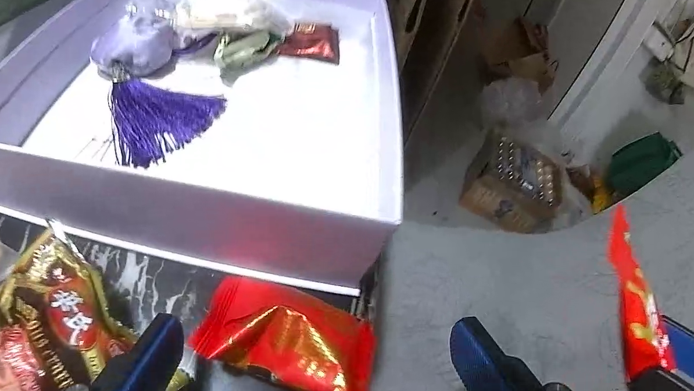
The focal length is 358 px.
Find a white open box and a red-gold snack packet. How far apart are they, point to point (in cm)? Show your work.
White open box: at (176, 196), depth ≈ 11.5 cm
Red-gold snack packet: at (291, 347), depth ≈ 11.5 cm
Difference in the image plane ≈ 6.4 cm
Depth difference = 11.5 - 11.5 = 0.0 cm
Distance = sqrt(difference in the image plane^2 + depth difference^2) = sqrt(6.4^2 + 0.0^2) = 6.4 cm
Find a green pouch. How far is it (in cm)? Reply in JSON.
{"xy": [246, 54], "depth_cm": 22.0}
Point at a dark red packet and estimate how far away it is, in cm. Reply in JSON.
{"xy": [311, 41], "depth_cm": 25.2}
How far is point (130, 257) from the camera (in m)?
0.152
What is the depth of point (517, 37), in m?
1.344
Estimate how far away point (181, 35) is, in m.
0.216
